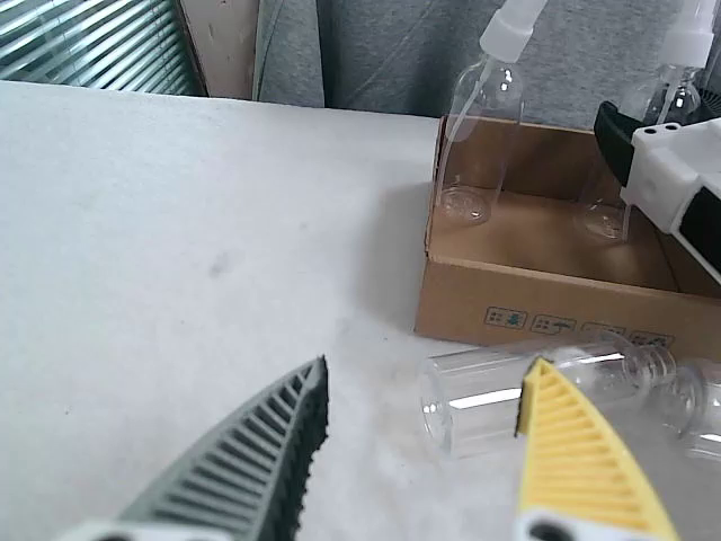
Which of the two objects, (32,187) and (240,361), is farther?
(32,187)

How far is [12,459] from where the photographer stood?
237 mm

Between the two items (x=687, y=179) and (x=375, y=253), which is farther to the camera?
(x=375, y=253)

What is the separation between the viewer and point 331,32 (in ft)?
1.712

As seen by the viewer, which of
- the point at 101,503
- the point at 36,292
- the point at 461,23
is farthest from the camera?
the point at 461,23

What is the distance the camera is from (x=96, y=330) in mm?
294

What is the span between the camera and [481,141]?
0.335 m

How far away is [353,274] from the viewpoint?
1.077 feet

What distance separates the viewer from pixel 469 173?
1.168 ft

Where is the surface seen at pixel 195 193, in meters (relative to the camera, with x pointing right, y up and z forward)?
(-0.128, 0.060, 0.389)

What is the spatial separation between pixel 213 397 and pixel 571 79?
41.8 centimetres

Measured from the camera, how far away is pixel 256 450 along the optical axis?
3.61 inches

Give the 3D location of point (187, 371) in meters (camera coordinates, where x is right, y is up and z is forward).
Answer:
(-0.094, -0.053, 0.273)

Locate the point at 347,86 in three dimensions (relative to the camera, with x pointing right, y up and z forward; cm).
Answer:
(-1.6, 20.0, 55.1)

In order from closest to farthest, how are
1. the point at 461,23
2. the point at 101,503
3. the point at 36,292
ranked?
the point at 101,503, the point at 36,292, the point at 461,23

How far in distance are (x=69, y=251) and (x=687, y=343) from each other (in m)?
0.377

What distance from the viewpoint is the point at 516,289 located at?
25.3 centimetres

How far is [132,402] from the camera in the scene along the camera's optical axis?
25.9 cm

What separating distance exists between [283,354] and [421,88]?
0.363 metres

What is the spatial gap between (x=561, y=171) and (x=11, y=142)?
467mm

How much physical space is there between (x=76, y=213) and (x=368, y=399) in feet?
0.859

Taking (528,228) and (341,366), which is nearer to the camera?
(341,366)

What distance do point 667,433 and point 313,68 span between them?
0.453 meters
